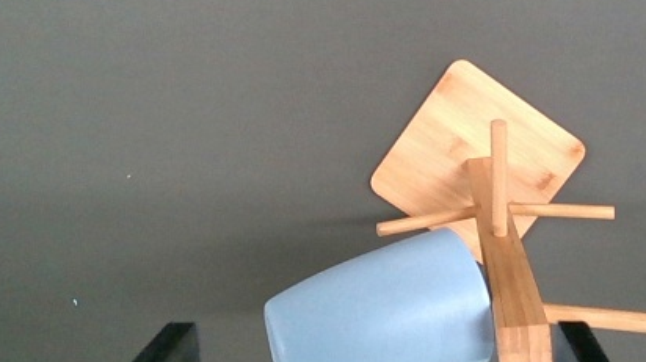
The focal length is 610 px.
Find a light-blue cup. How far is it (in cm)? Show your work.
Location: (395, 318)
Endpoints: (272, 355), (486, 288)
Span in pixels = √((486 - 272)² + (355 - 288)²) = 224 px
True span ≈ 11.0 cm
Distance = focal length · true span / span in pixels = 610 · 11.0 / 224 = 30.0 cm
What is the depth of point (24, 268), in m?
0.662
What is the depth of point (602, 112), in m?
0.604
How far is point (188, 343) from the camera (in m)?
0.148
